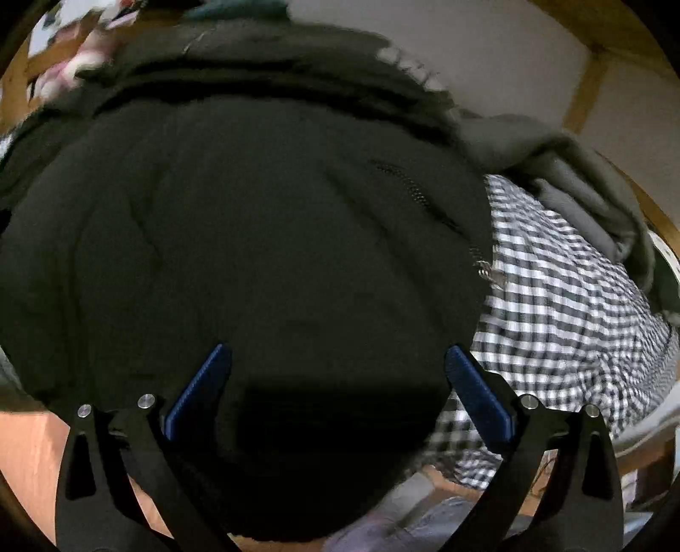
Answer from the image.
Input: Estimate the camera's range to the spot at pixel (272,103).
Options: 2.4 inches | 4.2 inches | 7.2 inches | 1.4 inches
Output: 7.2 inches
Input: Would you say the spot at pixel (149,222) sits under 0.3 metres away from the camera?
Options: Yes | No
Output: Yes
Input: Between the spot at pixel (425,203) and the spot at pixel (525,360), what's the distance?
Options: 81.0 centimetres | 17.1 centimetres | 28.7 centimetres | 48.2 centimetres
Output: 17.1 centimetres
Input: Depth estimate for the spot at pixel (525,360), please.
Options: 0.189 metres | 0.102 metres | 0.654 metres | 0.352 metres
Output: 0.189 metres
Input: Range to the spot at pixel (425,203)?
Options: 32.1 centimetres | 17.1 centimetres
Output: 17.1 centimetres
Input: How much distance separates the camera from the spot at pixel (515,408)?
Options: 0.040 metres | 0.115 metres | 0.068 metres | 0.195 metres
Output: 0.068 metres
